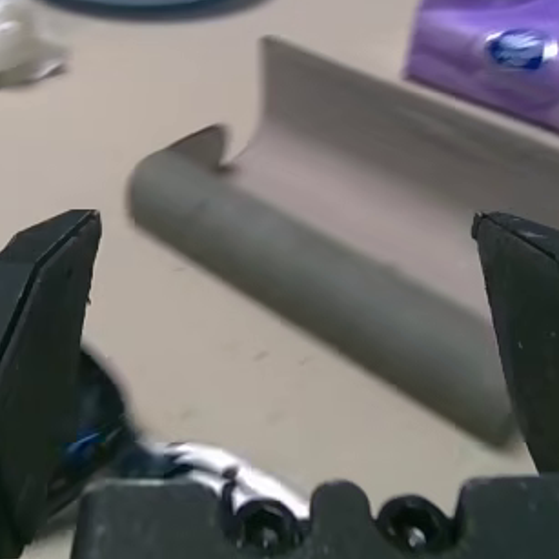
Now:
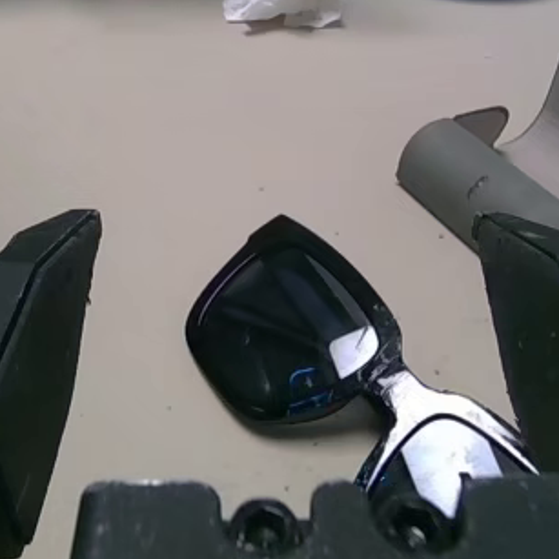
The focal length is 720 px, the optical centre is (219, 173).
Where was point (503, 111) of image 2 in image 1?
[218, 129]
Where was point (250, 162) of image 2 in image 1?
out of view
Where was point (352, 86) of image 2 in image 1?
[78, 133]
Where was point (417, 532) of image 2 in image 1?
on the gripper
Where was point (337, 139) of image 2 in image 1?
[66, 192]
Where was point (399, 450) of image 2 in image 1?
hidden
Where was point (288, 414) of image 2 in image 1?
hidden
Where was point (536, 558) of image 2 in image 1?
on the gripper
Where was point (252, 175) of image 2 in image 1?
out of view
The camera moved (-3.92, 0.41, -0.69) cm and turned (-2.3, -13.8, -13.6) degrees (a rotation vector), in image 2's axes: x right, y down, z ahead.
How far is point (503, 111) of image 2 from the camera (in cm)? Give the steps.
Same point in image 1: (218, 129)
Lens distortion: small
With the camera's turn undone = (218, 129) rotated by (2.3, 13.8, 13.6) degrees = (408, 120)
Shift in x = 408 - 503 = -95 px
Pixels from centre = 408 - 219 = 189 px
Depth = (focal length * move right - pixels from centre * move ahead) / shift = (720 * (-3.92) - 189 * (-0.69)) / (-95) = (-2822.4 - (-130.41)) / (-95) = -2691.99 / (-95) = 28.3 cm
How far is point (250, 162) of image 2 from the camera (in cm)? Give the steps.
Same point in image 1: out of view, so can't triangulate
Depth ≈ 27.8 cm
